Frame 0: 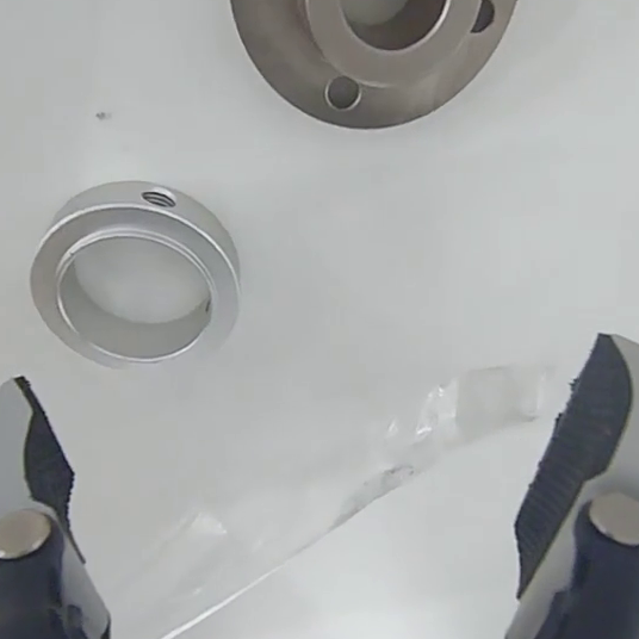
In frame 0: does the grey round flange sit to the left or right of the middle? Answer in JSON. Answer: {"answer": "left"}
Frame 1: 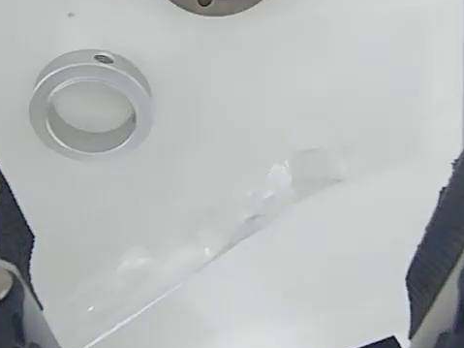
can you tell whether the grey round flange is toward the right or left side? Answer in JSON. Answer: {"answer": "left"}
